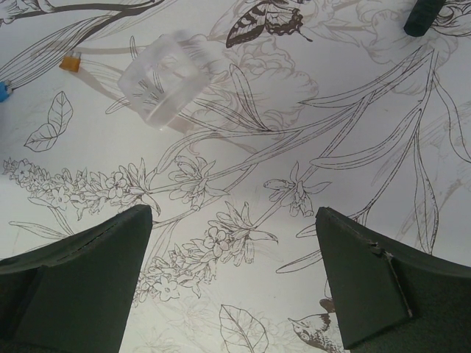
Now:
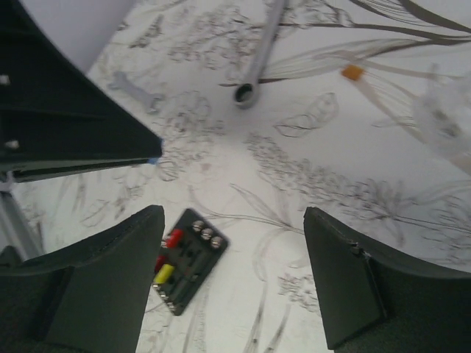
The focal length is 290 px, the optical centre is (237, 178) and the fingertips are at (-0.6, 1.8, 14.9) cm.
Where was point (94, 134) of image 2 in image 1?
out of view
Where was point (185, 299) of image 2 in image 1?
out of view
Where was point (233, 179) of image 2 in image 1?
[10, 216]
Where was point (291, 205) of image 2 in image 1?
[70, 218]
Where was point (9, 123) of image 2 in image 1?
out of view
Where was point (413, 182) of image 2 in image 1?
[150, 154]
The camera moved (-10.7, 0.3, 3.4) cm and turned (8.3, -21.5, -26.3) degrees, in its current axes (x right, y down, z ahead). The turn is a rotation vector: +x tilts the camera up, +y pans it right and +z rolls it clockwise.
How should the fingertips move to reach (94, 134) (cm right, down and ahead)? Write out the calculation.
Match in image 1: out of view, so can't triangulate
Depth: about 15.5 cm
Right of the camera = (x - centre x) * depth / focal length = (94 - 237) * 15.5 / 290 = -7.6 cm
Down from the camera = (y - centre y) * depth / focal length = (134 - 178) * 15.5 / 290 = -2.4 cm
From the fingertips = (right, down, depth) - fingertips = (-7.6, -2.4, 15.5) - (-0.6, 1.8, 14.9) = (-7.0, -4.2, 0.6) cm
Between the fingers? no
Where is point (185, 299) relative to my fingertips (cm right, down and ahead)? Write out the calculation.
Match in image 1: out of view, so can't triangulate
Depth: about 26.4 cm
Right of the camera: about -4.8 cm
Down from the camera: about 11.2 cm
From the fingertips = (right, down, depth) - fingertips = (-4.8, 11.2, 26.4) - (-0.6, 1.8, 14.9) = (-4.2, 9.4, 11.5) cm
Between the fingers? no
